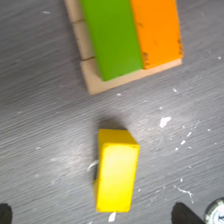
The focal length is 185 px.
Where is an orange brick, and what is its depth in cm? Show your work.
Pixel: (153, 13)
Edge pixels: (134, 18), (177, 9)
Apparent span = √((177 - 134)² + (18 - 9)²) = 44 px
Actual span ≈ 2.9 cm
Depth = focal length × actual span / apparent span = 185 × 2.9 / 44 = 12.2 cm
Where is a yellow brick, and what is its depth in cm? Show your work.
Pixel: (116, 172)
Edge pixels: (96, 169), (135, 172)
Apparent span = √((135 - 96)² + (172 - 169)²) = 39 px
Actual span ≈ 3.1 cm
Depth = focal length × actual span / apparent span = 185 × 3.1 / 39 = 14.7 cm
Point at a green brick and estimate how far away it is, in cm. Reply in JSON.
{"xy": [109, 23], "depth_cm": 11.8}
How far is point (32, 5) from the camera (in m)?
0.138
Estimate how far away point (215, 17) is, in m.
0.151
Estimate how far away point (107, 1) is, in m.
0.115
